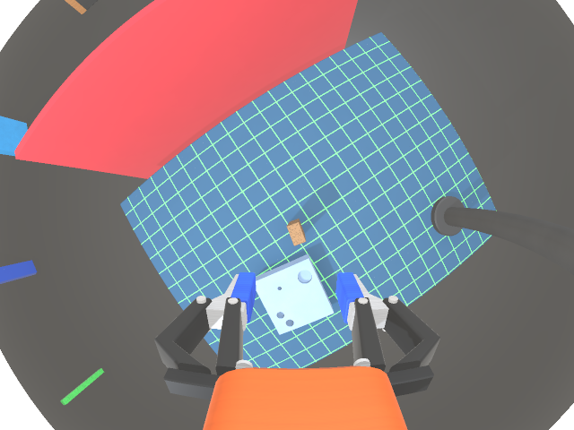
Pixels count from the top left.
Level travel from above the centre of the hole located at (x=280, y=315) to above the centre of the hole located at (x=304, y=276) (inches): 3.8
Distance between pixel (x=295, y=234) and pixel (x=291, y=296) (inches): 6.0
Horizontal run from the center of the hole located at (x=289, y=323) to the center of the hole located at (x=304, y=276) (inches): 4.1
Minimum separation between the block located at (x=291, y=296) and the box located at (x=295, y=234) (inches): 1.6
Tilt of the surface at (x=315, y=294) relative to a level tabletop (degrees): 0
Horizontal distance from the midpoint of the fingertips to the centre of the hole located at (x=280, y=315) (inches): 7.2
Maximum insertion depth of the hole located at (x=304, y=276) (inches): 0.4
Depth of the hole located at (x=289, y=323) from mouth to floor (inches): 1.2
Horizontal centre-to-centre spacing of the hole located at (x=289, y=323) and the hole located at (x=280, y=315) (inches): 1.0
